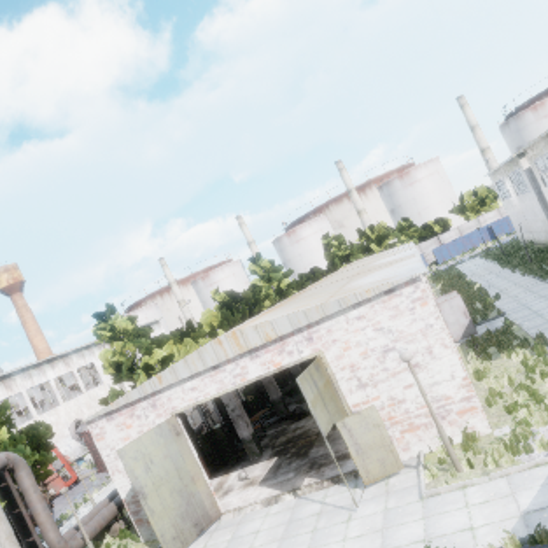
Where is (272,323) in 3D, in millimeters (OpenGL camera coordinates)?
(-136, -1636, -17581)

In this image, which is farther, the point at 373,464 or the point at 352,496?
the point at 373,464

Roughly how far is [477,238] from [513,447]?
70332mm

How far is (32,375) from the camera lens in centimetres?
4818

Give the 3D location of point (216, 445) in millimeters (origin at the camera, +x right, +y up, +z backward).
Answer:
(-2743, -8080, -25190)

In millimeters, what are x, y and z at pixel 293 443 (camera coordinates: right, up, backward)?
(746, -7432, -23781)

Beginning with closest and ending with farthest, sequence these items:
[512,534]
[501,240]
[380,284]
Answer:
[512,534] → [380,284] → [501,240]

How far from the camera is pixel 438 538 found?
1211 cm

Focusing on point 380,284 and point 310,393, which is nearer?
point 310,393

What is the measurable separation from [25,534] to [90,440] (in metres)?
19.2

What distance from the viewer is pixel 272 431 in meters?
27.6

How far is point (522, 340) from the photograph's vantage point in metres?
23.8

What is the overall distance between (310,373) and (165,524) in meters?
6.71

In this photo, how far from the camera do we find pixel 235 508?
61.4ft

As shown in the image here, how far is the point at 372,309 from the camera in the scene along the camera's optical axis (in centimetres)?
1716

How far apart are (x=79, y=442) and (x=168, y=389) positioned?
36.5 meters

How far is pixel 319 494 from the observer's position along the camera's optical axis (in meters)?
17.2

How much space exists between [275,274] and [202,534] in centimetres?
5211

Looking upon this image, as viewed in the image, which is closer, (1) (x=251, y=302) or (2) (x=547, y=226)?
(2) (x=547, y=226)

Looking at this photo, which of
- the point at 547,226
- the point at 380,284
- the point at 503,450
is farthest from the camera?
the point at 547,226

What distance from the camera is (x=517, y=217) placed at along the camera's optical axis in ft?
194

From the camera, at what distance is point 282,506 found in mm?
17422

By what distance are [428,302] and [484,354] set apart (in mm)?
8718
